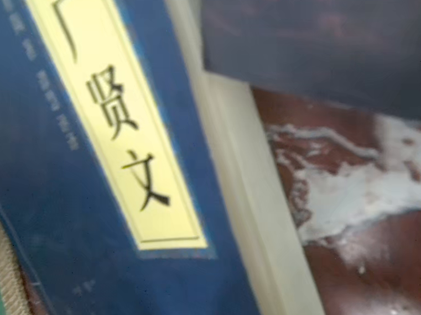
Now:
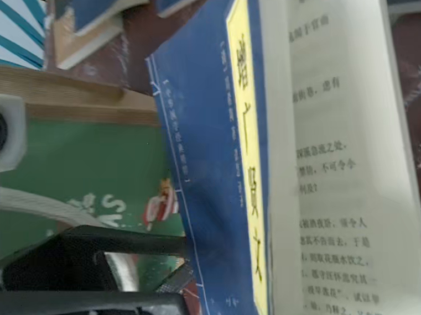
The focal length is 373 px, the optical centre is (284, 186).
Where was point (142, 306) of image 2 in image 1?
moved
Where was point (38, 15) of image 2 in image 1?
out of view
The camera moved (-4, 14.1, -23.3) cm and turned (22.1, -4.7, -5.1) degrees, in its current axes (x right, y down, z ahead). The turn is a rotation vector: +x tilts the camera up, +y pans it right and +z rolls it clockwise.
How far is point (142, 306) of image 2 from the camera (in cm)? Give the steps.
Match in image 1: it moved, so can't triangulate
Depth by eye ≈ 13.7 cm
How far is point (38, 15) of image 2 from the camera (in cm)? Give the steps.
Match in image 1: out of view, so can't triangulate
Depth by eye ≈ 65.3 cm
